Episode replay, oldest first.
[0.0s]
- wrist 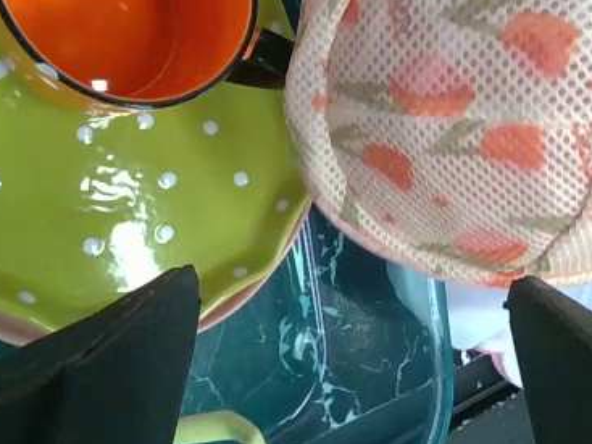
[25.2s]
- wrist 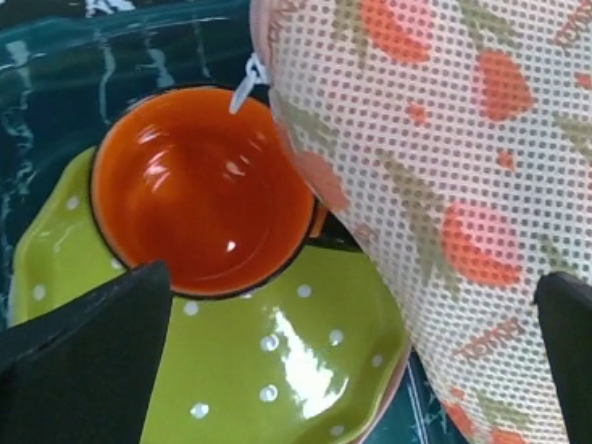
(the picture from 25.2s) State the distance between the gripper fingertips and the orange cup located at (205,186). 19.3 centimeters
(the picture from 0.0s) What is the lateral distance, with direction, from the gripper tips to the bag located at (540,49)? right 5.4 centimeters
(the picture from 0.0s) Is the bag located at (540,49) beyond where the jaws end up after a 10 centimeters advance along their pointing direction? no
